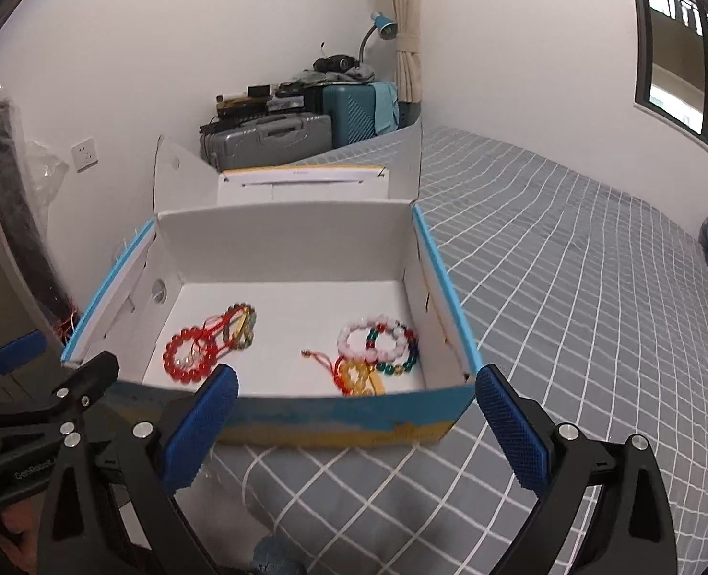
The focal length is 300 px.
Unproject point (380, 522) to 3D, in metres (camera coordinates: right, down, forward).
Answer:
(0.019, 0.186, 0.179)

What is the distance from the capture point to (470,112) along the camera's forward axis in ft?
3.519

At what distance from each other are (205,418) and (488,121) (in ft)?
4.510

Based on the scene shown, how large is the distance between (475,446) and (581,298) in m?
0.354

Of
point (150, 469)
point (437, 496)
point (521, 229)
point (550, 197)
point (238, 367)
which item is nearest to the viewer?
point (150, 469)

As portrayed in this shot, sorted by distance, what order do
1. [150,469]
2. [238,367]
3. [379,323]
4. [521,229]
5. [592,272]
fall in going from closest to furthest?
[150,469] < [238,367] < [379,323] < [592,272] < [521,229]

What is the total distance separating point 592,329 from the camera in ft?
1.112

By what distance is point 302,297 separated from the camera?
1.252 feet

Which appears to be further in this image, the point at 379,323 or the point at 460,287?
the point at 460,287

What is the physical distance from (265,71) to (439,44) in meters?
0.781

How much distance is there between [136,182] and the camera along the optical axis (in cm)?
78.8

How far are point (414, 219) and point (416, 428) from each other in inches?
8.61

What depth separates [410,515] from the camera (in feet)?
0.595

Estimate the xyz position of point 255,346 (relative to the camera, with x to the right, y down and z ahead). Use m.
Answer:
(-0.112, 0.067, 0.318)

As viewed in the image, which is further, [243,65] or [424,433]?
[243,65]

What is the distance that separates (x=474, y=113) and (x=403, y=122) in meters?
0.359

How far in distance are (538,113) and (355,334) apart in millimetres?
1184

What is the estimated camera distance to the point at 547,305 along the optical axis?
38.4 cm

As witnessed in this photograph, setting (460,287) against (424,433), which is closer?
(424,433)

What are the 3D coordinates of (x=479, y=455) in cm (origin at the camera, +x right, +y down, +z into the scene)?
(11.5, 15.5, 22.3)

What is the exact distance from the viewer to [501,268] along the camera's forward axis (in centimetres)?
45.4

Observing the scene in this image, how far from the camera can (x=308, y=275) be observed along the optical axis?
39.4cm

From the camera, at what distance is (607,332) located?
0.334m
